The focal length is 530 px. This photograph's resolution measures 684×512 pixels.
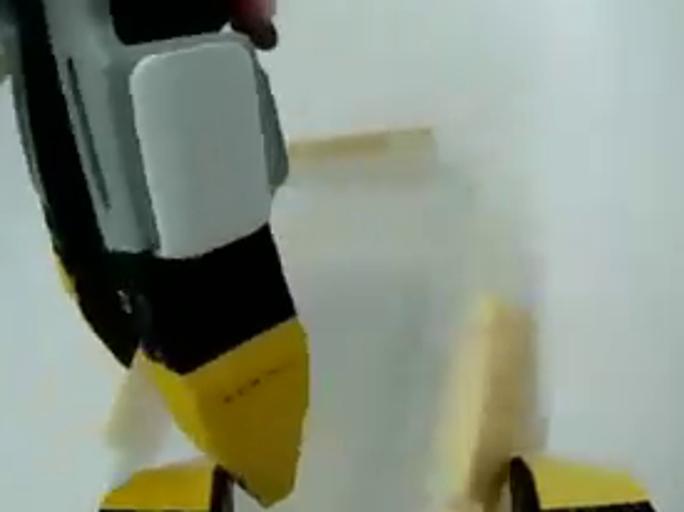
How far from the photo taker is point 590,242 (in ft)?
0.627

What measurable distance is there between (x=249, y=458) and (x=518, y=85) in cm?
22.5

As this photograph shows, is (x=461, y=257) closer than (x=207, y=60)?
No

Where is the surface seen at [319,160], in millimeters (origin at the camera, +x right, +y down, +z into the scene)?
(-13, -53, 288)

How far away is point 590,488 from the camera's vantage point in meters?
0.088

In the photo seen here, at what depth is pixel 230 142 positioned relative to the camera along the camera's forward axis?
0.080 m

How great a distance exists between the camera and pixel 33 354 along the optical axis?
1.057 feet

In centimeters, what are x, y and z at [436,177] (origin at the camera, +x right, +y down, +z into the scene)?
(4.5, -3.7, 24.5)

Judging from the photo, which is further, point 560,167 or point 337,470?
point 560,167

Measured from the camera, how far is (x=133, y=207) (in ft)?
0.256

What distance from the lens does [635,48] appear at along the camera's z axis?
0.747 feet

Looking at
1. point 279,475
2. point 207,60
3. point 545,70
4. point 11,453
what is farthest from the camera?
point 11,453

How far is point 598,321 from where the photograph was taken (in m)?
0.174

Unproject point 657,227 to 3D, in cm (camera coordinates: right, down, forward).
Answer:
(12.3, -0.9, 18.0)

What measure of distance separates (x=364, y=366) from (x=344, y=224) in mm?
74

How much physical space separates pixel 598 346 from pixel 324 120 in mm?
203

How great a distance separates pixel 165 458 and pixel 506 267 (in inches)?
6.97

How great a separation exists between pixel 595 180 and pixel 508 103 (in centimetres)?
6.7

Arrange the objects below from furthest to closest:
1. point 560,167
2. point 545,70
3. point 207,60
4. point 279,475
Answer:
point 545,70 > point 560,167 > point 279,475 > point 207,60

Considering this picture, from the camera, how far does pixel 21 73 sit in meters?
0.107

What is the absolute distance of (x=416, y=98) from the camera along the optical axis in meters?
0.280

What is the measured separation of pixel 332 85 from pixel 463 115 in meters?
0.101

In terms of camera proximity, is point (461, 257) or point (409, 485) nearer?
point (409, 485)
